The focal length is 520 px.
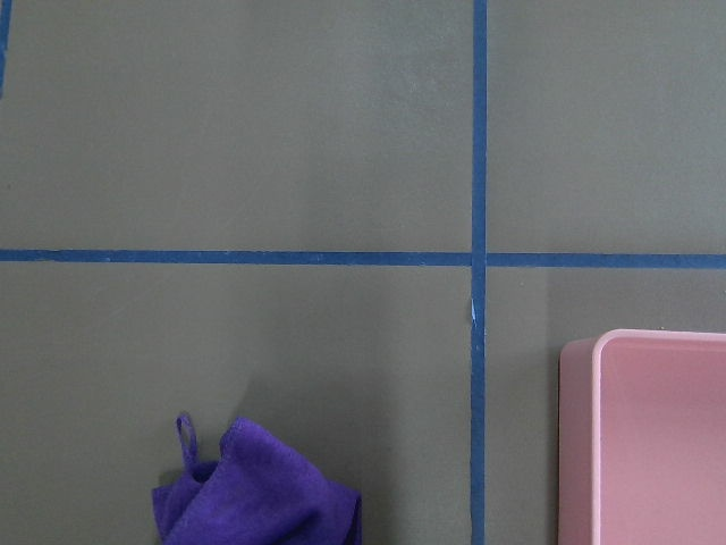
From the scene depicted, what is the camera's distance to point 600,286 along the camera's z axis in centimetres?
37.7

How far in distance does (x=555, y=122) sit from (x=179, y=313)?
0.321 metres

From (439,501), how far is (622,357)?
16.5cm

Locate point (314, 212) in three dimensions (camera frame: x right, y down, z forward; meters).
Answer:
(-0.038, -0.045, 0.404)

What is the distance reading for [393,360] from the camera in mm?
388

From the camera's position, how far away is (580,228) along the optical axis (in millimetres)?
383

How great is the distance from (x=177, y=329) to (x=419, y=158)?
0.749 feet

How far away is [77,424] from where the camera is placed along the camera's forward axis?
407 millimetres

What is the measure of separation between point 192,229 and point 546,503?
1.084 feet

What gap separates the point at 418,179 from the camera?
15.68 inches

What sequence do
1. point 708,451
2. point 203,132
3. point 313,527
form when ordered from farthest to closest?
point 203,132
point 708,451
point 313,527

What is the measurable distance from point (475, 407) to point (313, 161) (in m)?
0.221

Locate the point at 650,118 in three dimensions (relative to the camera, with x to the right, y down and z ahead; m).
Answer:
(0.210, -0.112, 0.385)

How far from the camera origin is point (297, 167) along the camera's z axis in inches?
16.10

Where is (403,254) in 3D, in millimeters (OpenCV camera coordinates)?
(29, -12, 394)

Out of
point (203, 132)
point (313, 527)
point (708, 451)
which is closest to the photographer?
point (313, 527)

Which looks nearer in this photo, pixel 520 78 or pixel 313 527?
pixel 313 527

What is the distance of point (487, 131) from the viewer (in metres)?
0.396

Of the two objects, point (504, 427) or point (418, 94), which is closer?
point (504, 427)

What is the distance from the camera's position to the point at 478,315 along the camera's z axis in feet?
1.261

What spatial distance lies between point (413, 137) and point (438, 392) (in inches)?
7.55

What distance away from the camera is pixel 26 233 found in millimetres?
427
